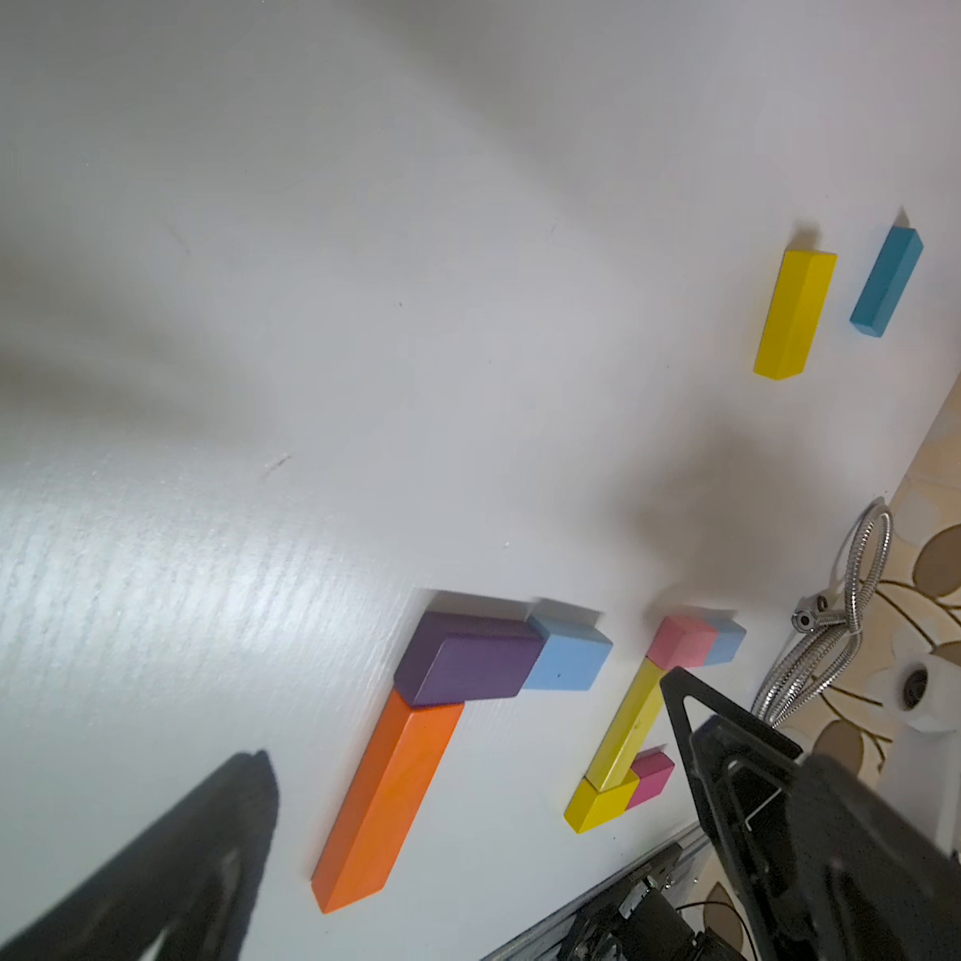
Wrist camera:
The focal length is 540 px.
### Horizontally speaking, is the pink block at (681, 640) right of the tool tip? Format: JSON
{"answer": true}

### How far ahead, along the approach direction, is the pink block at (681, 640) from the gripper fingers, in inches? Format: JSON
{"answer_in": 8}

